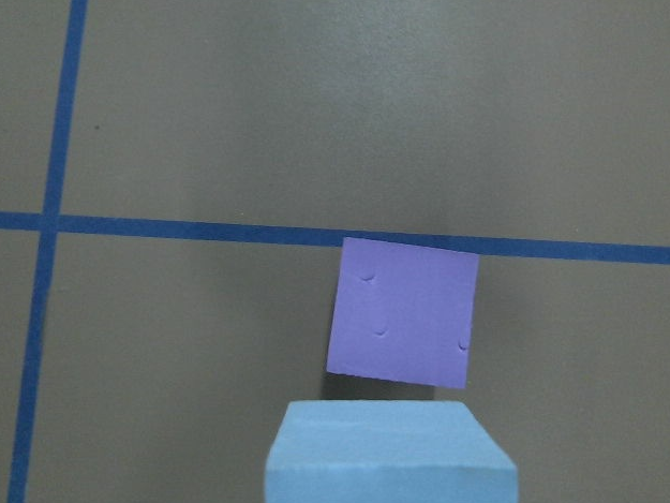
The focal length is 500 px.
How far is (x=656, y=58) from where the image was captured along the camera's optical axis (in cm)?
29.0

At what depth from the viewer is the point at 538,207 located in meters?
0.282

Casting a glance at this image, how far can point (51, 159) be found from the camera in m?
0.284

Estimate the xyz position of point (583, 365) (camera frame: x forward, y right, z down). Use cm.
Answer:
(27.5, 13.8, 6.3)

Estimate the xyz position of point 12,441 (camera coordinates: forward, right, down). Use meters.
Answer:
(0.270, -0.176, 0.103)

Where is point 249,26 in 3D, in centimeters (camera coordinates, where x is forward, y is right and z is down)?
(29.2, -5.0, -13.3)

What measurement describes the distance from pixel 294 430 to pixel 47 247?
0.713ft

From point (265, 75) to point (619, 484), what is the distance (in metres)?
0.302

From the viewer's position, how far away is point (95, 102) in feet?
0.944

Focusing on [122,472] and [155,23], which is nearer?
[122,472]

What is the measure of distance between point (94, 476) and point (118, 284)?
0.104 meters

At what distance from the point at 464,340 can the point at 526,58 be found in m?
0.178

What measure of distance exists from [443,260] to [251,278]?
11.2cm

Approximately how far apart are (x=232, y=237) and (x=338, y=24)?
5.51 inches

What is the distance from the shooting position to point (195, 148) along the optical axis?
285 mm

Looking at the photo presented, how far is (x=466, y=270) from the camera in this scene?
0.719ft

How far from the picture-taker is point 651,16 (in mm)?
292

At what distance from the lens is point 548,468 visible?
0.269 meters

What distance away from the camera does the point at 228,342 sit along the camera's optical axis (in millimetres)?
276
